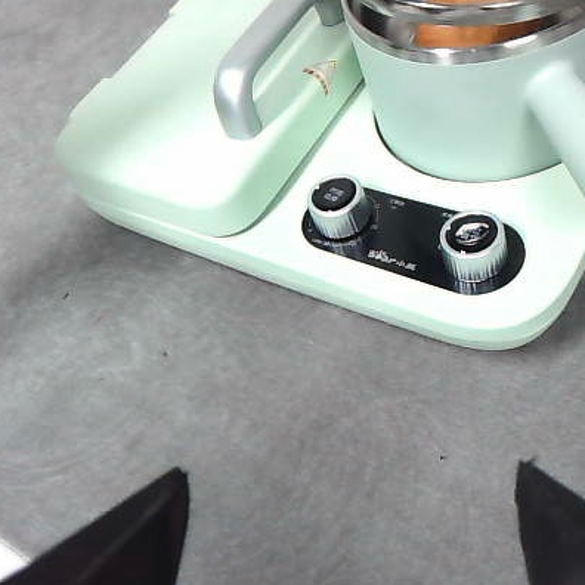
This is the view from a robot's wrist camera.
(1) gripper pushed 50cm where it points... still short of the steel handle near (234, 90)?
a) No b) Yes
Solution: a
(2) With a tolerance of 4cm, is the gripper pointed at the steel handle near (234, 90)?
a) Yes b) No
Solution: b
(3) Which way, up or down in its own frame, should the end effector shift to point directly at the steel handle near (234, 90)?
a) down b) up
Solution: b
